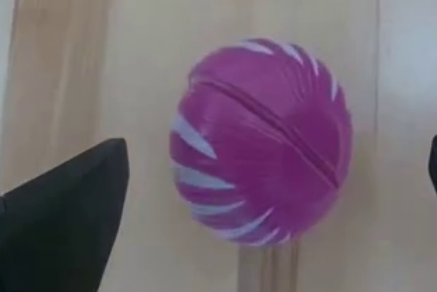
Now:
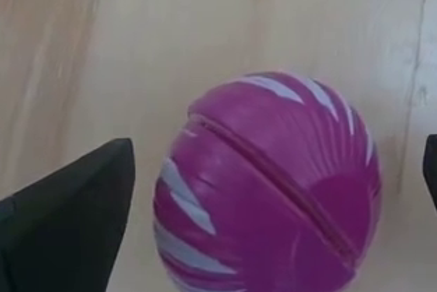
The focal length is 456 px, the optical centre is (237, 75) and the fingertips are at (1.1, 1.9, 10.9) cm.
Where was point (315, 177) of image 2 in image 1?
[290, 109]
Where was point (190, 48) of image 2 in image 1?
[189, 39]
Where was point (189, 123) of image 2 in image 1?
[190, 85]
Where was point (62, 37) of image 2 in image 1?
[83, 43]
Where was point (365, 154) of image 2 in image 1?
[330, 91]
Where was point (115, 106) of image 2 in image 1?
[132, 98]
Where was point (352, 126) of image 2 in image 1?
[316, 69]
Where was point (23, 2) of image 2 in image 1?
[48, 16]
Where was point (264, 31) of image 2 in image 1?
[248, 17]
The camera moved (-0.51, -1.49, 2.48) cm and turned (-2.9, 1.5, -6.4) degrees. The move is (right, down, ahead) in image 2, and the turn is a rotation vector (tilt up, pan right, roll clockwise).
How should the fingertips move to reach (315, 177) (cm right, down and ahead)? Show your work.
Match in image 1: (290, 109)
Lens distortion: small
With the camera's turn undone = (290, 109) rotated by (2.9, -1.5, 6.4) degrees = (275, 91)
Disparity in y = 91 - 177 = -86 px
Pixels from centre = 91 - 75 = 16 px
Depth = (focal length · move down - pixels from centre · move ahead) / disparity = (456 · (-1.49) - 16 · 2.48) / (-86) = (-679.44 - 39.68) / (-86) = -719.12 / (-86) = 8.4 cm
Right of the camera = (x - centre x) · depth / focal length = (315 - 237) · 8.4 / 456 = 1.4 cm
Down from the camera = (y - centre y) · depth / focal length = (177 - 75) · 8.4 / 456 = 1.9 cm
Offset = (right, down, depth) - fingertips = (1.4, 1.9, 8.4) - (1.1, 1.9, 10.9) = (0.3, 0.0, -2.5) cm
If I closed now, would that point be between the fingertips? yes
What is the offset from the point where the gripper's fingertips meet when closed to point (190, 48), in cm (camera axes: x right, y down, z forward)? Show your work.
Match in image 1: (189, 39)
Lens distortion: small
With the camera's turn undone = (189, 39) rotated by (2.9, -1.5, 6.4) degrees = (182, 10)
Disparity in y = 10 - 48 = -38 px
Pixels from centre = 10 - 75 = -65 px
Depth = (focal length · move down - pixels from centre · move ahead) / disparity = (456 · (-1.49) - (-65) · 2.48) / (-38) = (-679.44 - (-161.2)) / (-38) = -518.24 / (-38) = 13.6 cm
Right of the camera = (x - centre x) · depth / focal length = (190 - 237) · 13.6 / 456 = -1.4 cm
Down from the camera = (y - centre y) · depth / focal length = (48 - 75) · 13.6 / 456 = -0.8 cm
Offset = (right, down, depth) - fingertips = (-1.4, -0.8, 13.6) - (1.1, 1.9, 10.9) = (-2.5, -2.7, 2.7) cm
If I closed now, would that point be between the fingertips? no
